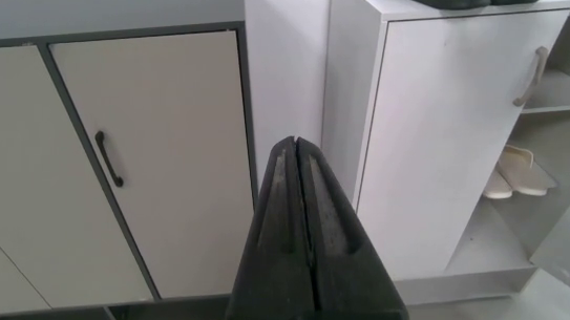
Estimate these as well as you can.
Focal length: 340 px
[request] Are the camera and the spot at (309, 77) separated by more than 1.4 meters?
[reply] no
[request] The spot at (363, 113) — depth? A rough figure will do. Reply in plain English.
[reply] The range from the camera to the spot at (363, 113) is 0.56 meters.
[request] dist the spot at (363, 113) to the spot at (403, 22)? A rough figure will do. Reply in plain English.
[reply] The estimated distance from the spot at (403, 22) to the spot at (363, 113) is 0.15 meters.
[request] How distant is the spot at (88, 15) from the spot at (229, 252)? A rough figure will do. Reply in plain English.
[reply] Between the spot at (229, 252) and the spot at (88, 15), the distance is 0.50 meters.
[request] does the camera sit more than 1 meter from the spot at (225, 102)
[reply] no
